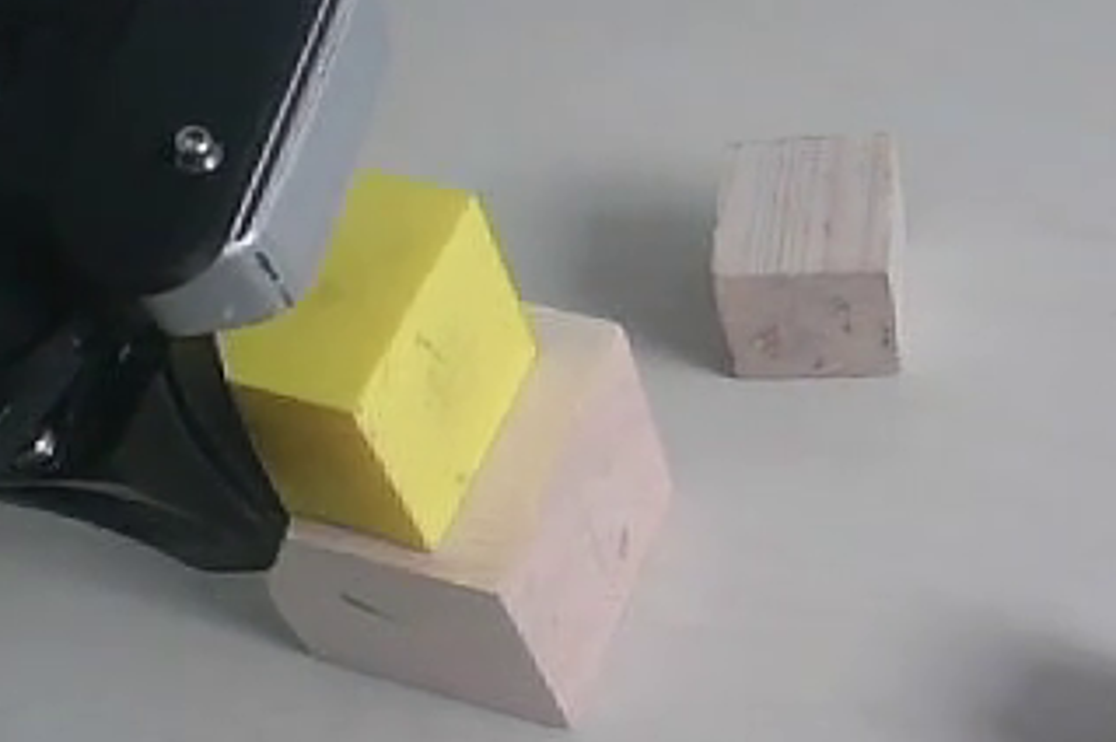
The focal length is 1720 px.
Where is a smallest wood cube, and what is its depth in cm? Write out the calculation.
Location: (809, 208)
Endpoints: (808, 138), (808, 376)
Size in the image = 376 - 138 = 238 px
Actual size ≈ 6.8 cm
Distance from the camera = focal length * actual size / size in the image = 1720 * 6.8 / 238 = 49.1 cm
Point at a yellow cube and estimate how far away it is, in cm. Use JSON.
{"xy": [383, 383], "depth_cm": 35.9}
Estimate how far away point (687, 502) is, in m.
0.490
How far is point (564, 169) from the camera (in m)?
0.569
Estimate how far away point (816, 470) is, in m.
0.488
